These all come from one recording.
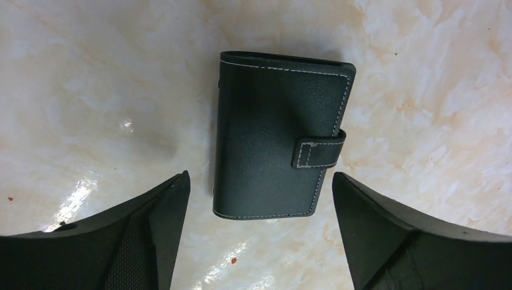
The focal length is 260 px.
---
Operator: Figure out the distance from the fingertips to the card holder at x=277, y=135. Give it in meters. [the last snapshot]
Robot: 0.027 meters
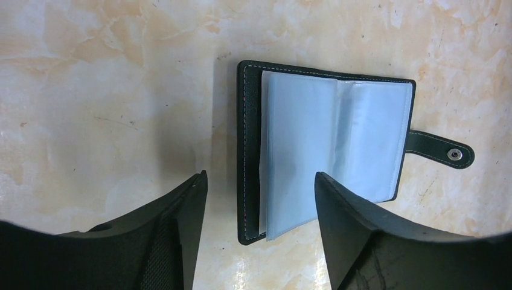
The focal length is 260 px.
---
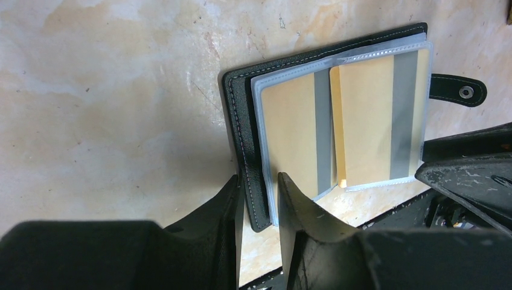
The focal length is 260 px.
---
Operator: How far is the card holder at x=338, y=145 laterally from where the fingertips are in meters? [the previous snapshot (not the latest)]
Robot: right: 0.056 meters
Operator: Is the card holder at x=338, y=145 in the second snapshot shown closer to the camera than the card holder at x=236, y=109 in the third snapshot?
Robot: no
